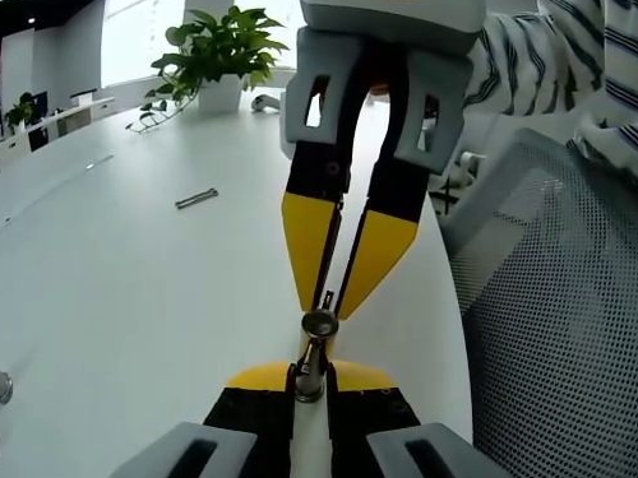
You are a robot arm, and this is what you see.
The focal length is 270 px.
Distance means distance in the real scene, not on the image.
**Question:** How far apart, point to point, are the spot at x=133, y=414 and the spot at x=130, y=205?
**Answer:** Just about 0.241 m.

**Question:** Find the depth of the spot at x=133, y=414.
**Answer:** That's 0.094 m.

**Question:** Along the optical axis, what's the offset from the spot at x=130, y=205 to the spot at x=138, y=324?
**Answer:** Estimated -0.114 m.

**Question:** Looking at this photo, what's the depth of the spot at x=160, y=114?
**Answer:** Roughly 0.687 m.

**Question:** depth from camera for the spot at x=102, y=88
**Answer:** About 2.341 m.

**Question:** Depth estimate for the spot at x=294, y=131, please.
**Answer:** I'd say 0.104 m.

